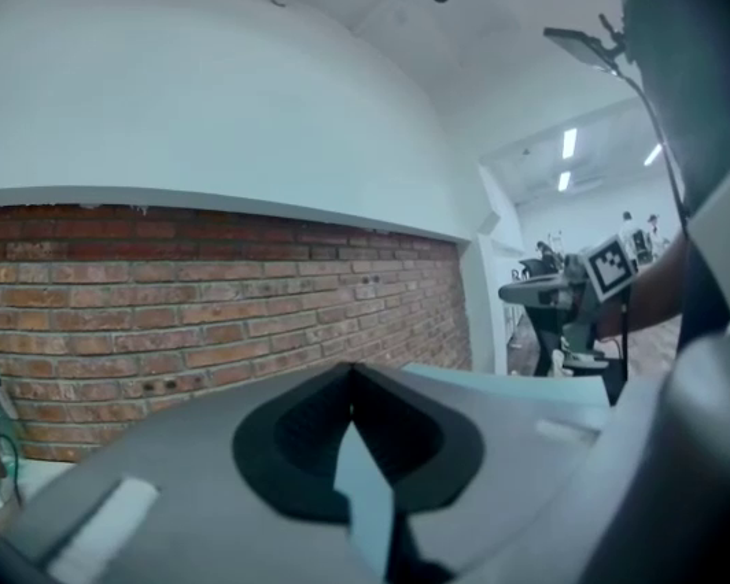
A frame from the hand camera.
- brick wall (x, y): (347, 318)
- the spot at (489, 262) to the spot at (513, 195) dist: 3.56 metres
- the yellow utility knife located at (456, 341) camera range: yellow utility knife not visible
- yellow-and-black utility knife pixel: not found
